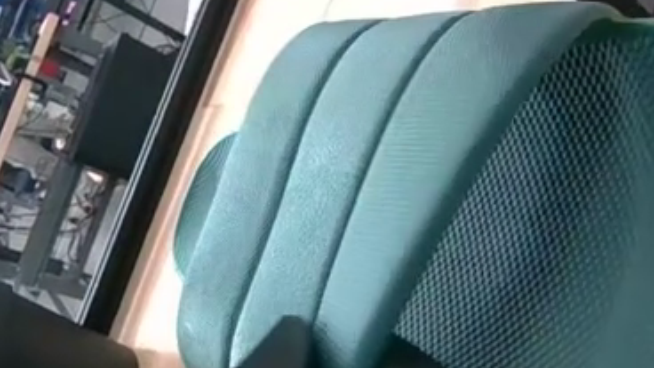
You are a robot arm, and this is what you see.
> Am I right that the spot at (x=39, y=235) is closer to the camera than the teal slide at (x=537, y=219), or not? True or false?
false
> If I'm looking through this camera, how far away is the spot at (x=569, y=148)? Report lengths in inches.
Somewhere near 4.3 in.
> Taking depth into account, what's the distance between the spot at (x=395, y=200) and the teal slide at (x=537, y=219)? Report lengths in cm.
I'd say 3.4 cm.
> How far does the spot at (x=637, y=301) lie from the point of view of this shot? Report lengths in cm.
It's about 10.0 cm away.
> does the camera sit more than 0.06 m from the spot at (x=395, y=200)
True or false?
true
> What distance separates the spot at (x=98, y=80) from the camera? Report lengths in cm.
Maybe 255.4 cm.
